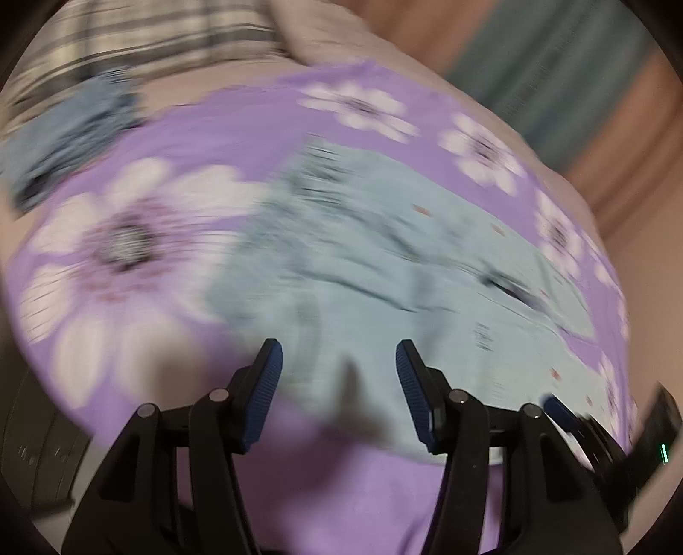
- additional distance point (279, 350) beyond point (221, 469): 7 cm
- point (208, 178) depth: 21 cm
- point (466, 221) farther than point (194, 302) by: 21 cm
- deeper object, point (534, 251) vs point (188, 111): point (534, 251)
